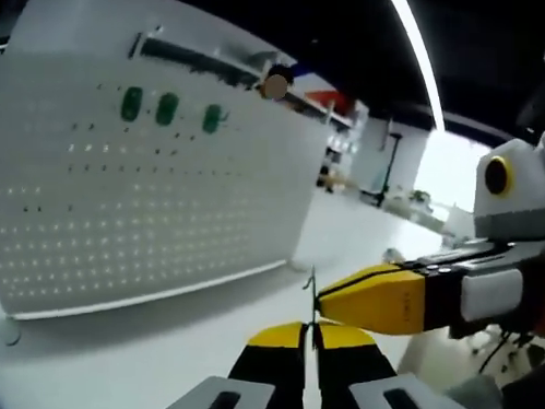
Tell me whether point [180, 60] is closer to the camera than point [212, 183]. Answer yes or no.
no
Between point [449, 211] and point [342, 142], how far is it? No need to be exact.
about 307cm
How far does the camera sit from point [418, 205]? No need to be exact.
about 332cm
Compare the depth of point [449, 211] and point [465, 322]. Which is farther?
point [449, 211]
How far back from the lens is point [342, 142]? No need to be exact.
about 441cm
From where this photo was taken, how far away is point [365, 177]? No need to be exact.
about 498cm
